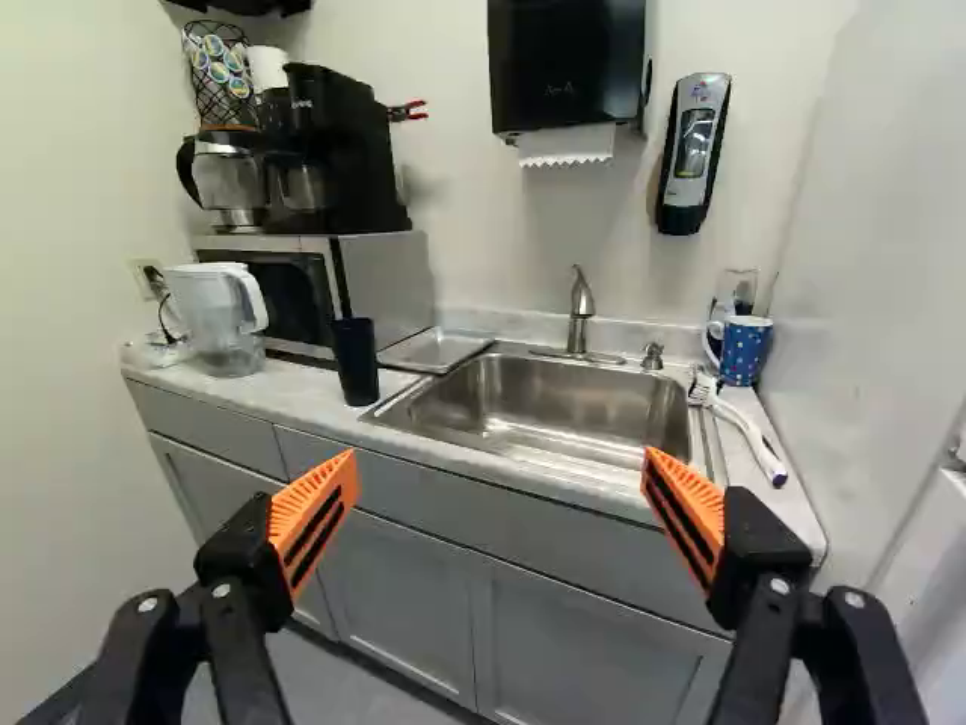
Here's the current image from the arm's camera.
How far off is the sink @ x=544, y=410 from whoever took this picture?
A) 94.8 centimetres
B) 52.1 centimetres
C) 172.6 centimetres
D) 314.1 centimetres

A

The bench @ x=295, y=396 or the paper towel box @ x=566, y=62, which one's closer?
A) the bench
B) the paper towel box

B

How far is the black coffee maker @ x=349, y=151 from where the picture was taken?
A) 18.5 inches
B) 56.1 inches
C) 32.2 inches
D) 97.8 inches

C

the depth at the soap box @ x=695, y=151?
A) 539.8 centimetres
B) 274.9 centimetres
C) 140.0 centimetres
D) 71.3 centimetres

D

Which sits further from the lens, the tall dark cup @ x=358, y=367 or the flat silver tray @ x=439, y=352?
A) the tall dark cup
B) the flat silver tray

B

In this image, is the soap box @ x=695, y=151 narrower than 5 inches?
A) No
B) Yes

B

